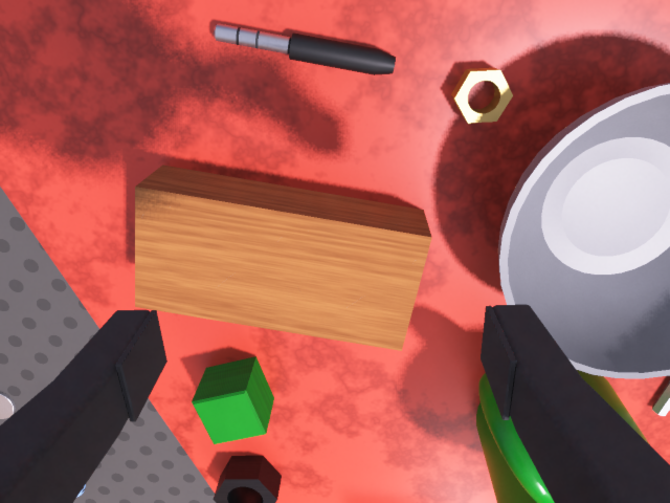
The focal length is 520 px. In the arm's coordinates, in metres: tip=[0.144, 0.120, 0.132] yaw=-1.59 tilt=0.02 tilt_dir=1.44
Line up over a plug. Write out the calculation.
Plug: pixel (311, 49)
Where the gripper would land: (334, 224)
Offset right in the picture ≈ -0.008 m
Offset up in the picture ≈ 0.063 m
Picture right, in the arm's axes = (cos(yaw), sin(yaw)) = (cos(-1.59), sin(-1.59)) = (-0.019, -1.000)
Picture up, in the arm's axes = (-sin(yaw), cos(yaw)) = (1.000, -0.019)
Move = offset right × picture right + offset up × picture up = -0.008 × (-0.019, -1.000) + 0.063 × (1.000, -0.019) = (0.063, 0.007) m
New position = tip + move = (0.144, 0.120) + (0.063, 0.007) = (0.207, 0.127) m
Distance to move = √(0.063² + 0.007²) = 0.063 m
Already lined up (within 0.02 m)? 0.063 ≥ 0.02, so no
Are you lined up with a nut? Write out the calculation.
Nut: pixel (495, 103)
Where the gripper would land: (334, 224)
Offset right in the picture ≈ 0.063 m
Offset up in the picture ≈ 0.041 m
Picture right, in the arm's axes = (cos(yaw), sin(yaw)) = (cos(-1.59), sin(-1.59)) = (-0.019, -1.000)
Picture up, in the arm's axes = (-sin(yaw), cos(yaw)) = (1.000, -0.019)
Move = offset right × picture right + offset up × picture up = 0.063 × (-0.019, -1.000) + 0.041 × (1.000, -0.019) = (0.040, -0.064) m
New position = tip + move = (0.144, 0.120) + (0.040, -0.064) = (0.184, 0.056) m
Distance to move = √(0.040² + (-0.064)²) = 0.075 m
Lined up (within 0.02 m)? 0.075 ≥ 0.02, so no
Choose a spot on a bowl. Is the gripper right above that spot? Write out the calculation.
Bowl: pixel (598, 237)
Where the gripper would land: (334, 224)
Offset right in the picture ≈ 0.114 m
Offset up in the picture ≈ -0.018 m
Picture right, in the arm's axes = (cos(yaw), sin(yaw)) = (cos(-1.59), sin(-1.59)) = (-0.019, -1.000)
Picture up, in the arm's axes = (-sin(yaw), cos(yaw)) = (1.000, -0.019)
Move = offset right × picture right + offset up × picture up = 0.114 × (-0.019, -1.000) + (-0.018) × (1.000, -0.019) = (-0.020, -0.114) m
New position = tip + move = (0.144, 0.120) + (-0.020, -0.114) = (0.124, 0.006) m
Distance to move = √((-0.020)² + (-0.114)²) = 0.116 m
Lined up (within 0.02 m)? 0.116 ≥ 0.02, so no
